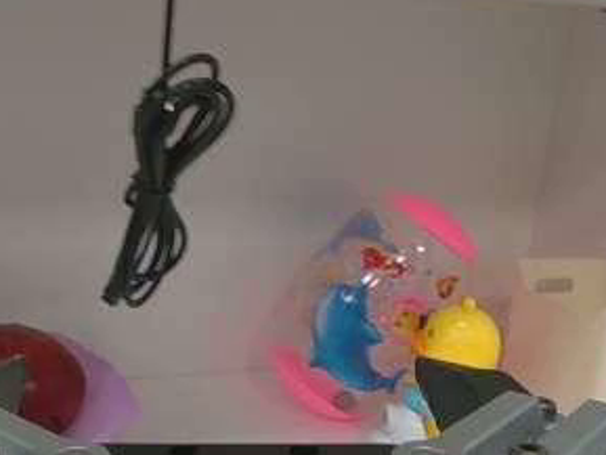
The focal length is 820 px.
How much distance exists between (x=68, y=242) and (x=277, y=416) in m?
0.208

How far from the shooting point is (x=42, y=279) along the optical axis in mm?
604

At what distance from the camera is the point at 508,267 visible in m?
0.809

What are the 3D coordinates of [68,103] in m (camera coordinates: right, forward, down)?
(-0.170, 0.574, -0.090)

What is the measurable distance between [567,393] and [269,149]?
0.946ft

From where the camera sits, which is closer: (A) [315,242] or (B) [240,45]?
(B) [240,45]

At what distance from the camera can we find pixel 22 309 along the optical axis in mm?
603

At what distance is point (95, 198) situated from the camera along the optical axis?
604 mm

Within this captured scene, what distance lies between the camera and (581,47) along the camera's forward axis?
2.471ft

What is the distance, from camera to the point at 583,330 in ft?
2.059

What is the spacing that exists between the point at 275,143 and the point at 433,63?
0.155 m

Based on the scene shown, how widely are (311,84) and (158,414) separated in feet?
0.927

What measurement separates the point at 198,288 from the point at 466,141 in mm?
271

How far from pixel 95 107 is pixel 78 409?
215 mm

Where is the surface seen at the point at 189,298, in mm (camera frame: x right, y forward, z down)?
(-93, 666, 57)

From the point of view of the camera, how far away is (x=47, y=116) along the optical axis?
569 mm

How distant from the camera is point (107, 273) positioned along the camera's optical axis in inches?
24.71

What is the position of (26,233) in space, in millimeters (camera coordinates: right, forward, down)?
(-205, 588, 5)

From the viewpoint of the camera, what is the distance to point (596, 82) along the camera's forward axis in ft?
2.430
